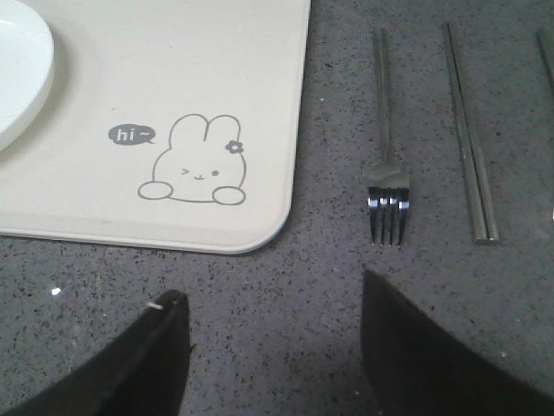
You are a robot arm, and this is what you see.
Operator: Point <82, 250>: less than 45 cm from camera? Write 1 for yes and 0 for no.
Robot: 1
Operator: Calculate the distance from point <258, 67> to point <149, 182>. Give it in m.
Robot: 0.120 m or so.
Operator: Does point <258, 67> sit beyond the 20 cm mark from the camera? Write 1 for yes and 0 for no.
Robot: 1
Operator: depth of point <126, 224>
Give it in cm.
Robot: 27.0 cm or so.
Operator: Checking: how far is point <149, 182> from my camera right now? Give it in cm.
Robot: That's 28.4 cm.
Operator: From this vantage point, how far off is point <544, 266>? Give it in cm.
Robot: Estimated at 25.3 cm.
